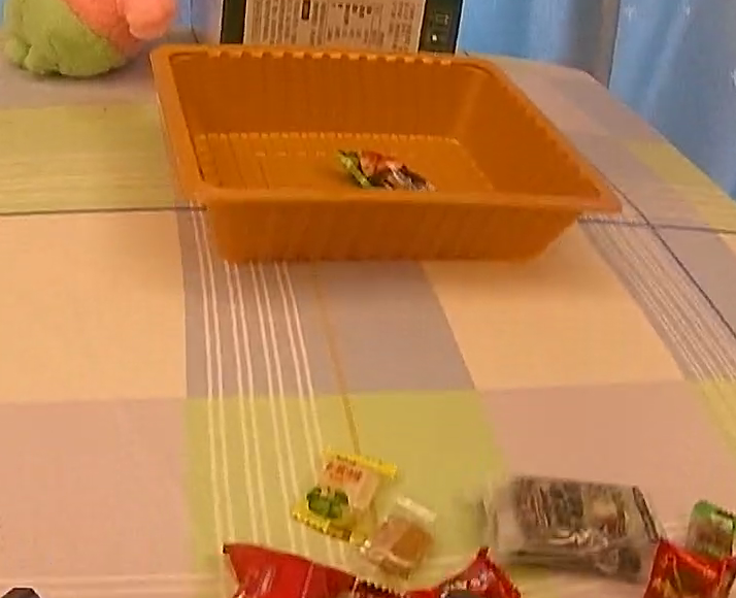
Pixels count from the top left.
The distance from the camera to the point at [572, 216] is 47 cm.
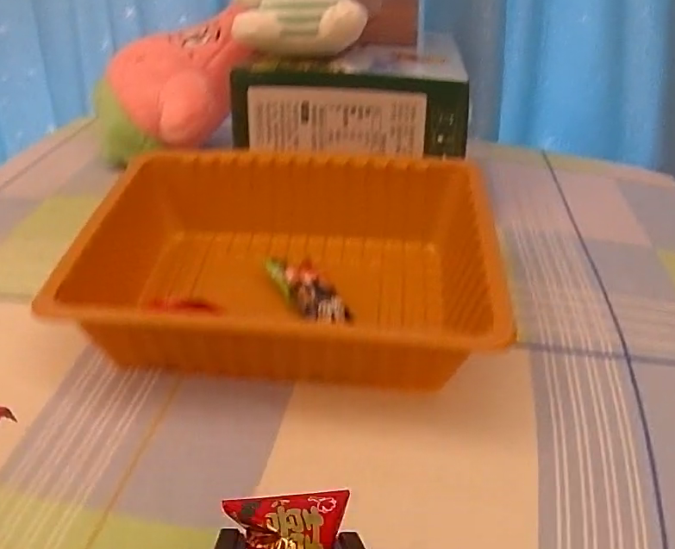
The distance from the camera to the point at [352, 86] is 52 cm.
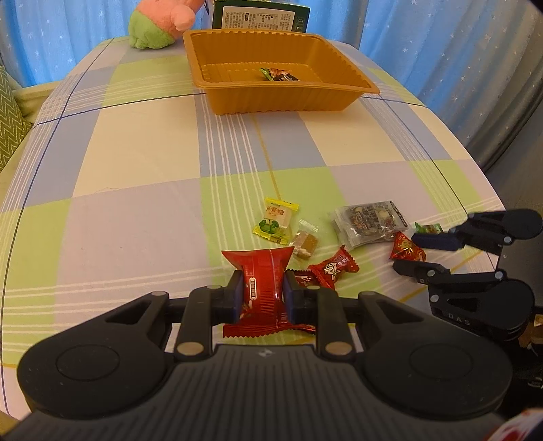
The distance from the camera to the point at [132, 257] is 19 cm.
